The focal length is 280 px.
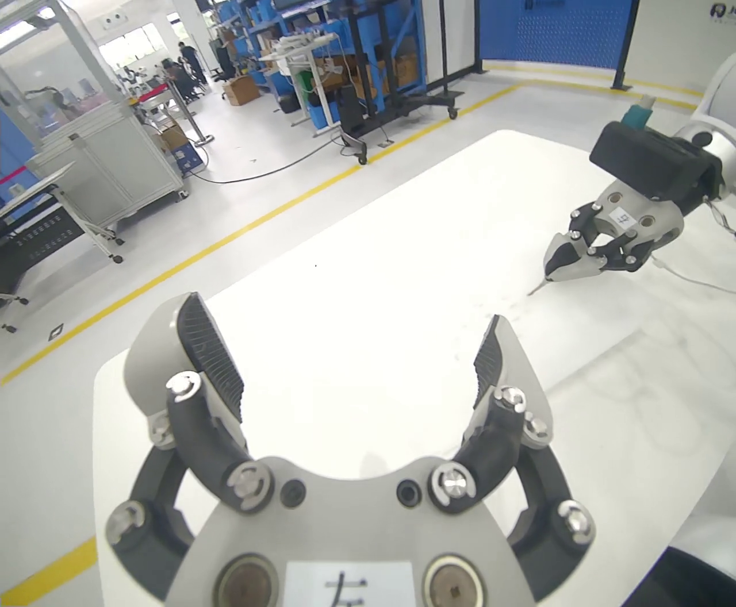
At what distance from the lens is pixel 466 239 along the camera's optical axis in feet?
1.470

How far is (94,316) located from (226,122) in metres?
3.766

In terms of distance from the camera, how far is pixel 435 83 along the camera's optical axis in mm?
2924

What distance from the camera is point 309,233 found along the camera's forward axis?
1.869 metres

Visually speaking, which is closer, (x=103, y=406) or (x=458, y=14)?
(x=103, y=406)

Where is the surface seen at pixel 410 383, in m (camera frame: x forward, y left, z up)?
(0.330, -0.064, -0.095)

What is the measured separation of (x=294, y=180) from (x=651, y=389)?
2.588 meters

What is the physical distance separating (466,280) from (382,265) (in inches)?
5.25

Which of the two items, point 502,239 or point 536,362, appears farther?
point 502,239

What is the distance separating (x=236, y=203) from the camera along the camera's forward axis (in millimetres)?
2415

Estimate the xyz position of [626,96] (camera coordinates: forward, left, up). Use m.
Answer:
(2.075, -2.288, 1.766)

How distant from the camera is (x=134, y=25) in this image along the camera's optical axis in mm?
4453

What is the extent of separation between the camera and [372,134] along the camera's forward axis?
8.474 feet

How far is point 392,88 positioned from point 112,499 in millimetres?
3139

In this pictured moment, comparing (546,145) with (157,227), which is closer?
(546,145)

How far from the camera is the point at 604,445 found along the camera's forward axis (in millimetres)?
251

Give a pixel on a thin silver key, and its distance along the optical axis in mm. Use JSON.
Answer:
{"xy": [533, 291], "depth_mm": 366}

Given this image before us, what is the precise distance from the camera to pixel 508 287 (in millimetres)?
378
